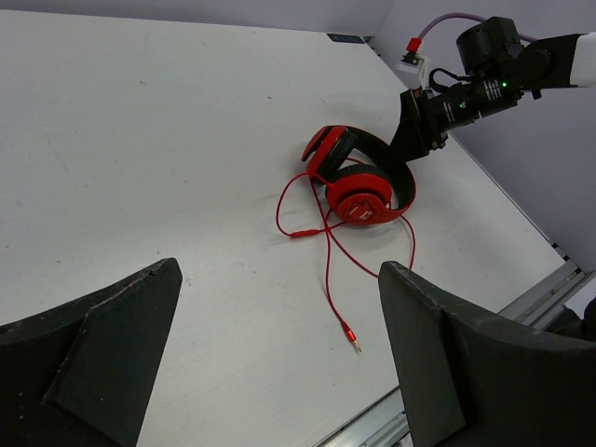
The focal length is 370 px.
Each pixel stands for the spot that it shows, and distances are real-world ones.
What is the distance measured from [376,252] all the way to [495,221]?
0.976 feet

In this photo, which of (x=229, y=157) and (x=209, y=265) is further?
(x=229, y=157)

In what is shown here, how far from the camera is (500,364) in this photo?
0.063 m

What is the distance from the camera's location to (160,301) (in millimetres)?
131

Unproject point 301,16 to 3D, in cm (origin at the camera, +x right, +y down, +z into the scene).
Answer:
(2.3, -46.3, 79.7)

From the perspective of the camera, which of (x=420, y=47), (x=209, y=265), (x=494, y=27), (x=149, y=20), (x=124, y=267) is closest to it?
(x=124, y=267)

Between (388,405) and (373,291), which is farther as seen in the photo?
(373,291)

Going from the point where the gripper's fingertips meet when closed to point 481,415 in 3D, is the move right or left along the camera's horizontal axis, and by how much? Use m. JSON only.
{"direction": "right", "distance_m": 0.042}

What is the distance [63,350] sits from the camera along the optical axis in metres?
0.077

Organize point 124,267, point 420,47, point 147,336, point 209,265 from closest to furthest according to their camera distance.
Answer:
point 147,336 → point 124,267 → point 209,265 → point 420,47

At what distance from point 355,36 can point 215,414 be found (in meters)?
0.888

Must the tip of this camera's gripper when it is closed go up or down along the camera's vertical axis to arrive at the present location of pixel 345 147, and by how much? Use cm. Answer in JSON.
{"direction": "up", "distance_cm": 12.4}

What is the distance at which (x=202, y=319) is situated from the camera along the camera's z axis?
375 mm

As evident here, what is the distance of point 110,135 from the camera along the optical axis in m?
0.466

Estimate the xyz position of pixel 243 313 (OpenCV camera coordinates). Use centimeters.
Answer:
(-5.1, 9.3, 39.4)

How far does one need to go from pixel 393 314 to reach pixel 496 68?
47.5 centimetres

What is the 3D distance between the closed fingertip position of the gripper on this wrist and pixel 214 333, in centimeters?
25.0

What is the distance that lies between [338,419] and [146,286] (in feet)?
1.039

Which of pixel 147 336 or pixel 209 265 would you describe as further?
pixel 209 265

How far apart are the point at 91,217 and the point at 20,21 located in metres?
0.357

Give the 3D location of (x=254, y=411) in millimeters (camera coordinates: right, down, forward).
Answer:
(-34, 174, 343)

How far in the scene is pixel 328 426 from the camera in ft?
1.176

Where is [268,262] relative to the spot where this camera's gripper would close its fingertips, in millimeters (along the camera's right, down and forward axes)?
(-22, 26, 293)

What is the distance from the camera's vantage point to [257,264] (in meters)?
0.435

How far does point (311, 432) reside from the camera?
349mm

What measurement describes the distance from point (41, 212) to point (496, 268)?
0.635 meters

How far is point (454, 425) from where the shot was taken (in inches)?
3.18
